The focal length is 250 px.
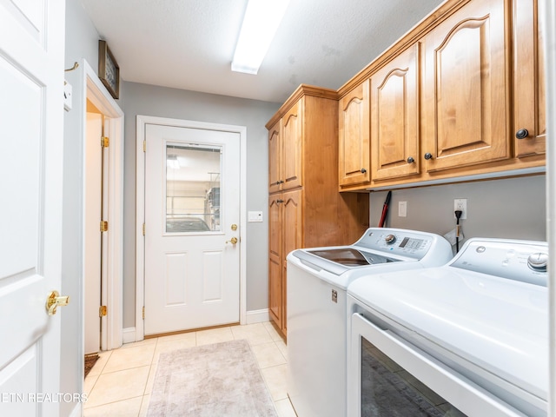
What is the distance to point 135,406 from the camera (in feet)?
5.06

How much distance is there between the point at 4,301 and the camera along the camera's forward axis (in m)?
0.62

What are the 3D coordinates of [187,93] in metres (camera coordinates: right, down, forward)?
(-0.90, -1.14, 2.47)

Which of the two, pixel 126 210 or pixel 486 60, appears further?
pixel 126 210

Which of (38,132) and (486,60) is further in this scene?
(486,60)

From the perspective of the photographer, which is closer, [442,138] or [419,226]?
[442,138]

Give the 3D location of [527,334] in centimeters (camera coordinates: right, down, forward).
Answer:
(52, 26, 52)

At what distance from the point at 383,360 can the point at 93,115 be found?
261 centimetres

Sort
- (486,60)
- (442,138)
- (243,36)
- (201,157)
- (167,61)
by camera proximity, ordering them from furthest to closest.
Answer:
(201,157) → (167,61) → (243,36) → (442,138) → (486,60)

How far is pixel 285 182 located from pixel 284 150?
29 cm

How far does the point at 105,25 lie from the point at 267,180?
67.7 inches

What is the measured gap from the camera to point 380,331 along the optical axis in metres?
0.79

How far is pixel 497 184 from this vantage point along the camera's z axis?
122 centimetres

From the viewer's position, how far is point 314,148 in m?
1.85

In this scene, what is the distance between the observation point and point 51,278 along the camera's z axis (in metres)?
0.83

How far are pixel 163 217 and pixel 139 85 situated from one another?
49.1 inches

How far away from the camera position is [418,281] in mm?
908

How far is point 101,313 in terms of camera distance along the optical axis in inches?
82.9

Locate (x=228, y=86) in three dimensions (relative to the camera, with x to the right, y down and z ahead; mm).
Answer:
(-466, -1158, 2379)

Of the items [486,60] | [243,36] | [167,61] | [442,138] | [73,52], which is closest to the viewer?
[486,60]

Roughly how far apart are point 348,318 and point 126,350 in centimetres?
211

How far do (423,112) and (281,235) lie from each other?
57.6 inches

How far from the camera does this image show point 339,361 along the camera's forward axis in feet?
3.35
